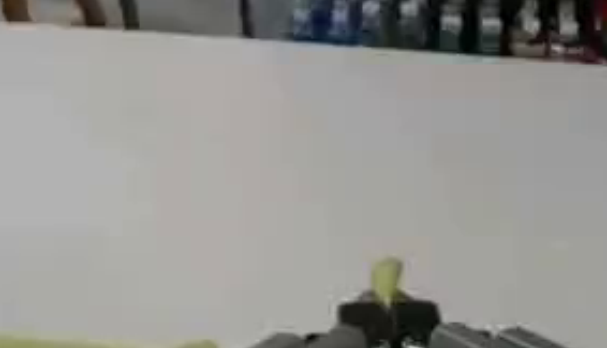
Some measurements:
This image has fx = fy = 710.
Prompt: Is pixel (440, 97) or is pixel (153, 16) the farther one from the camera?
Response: pixel (153, 16)

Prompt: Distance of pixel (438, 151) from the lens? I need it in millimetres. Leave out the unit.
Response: 448

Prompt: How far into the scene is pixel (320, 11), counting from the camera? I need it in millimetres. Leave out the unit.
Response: 1419

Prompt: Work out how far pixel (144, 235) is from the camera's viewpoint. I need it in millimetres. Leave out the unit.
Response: 384

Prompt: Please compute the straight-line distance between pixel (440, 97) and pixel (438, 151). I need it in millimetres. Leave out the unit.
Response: 80

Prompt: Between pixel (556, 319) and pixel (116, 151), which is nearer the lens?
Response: pixel (556, 319)

